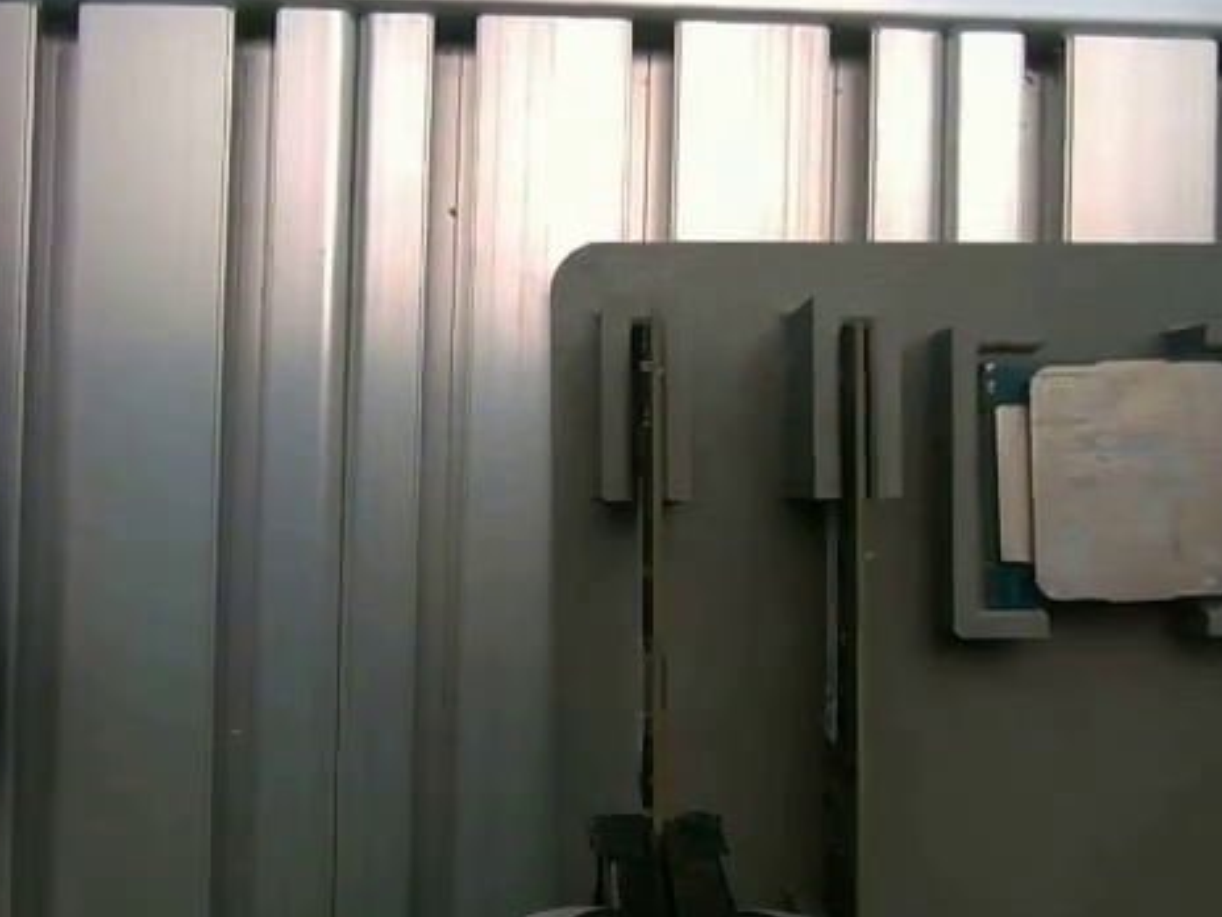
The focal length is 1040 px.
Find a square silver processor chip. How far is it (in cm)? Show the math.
Position in the image: (1136, 462)
Opposite edges: (1145, 362), (1145, 602)
Span in pixels = 602 - 362 = 240 px
Physical span ≈ 4.3 cm
Depth = focal length · physical span / span in pixels = 1040 · 4.3 / 240 = 18.6 cm
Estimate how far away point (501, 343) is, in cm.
20.6
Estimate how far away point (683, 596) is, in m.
0.199
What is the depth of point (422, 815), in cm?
20.5
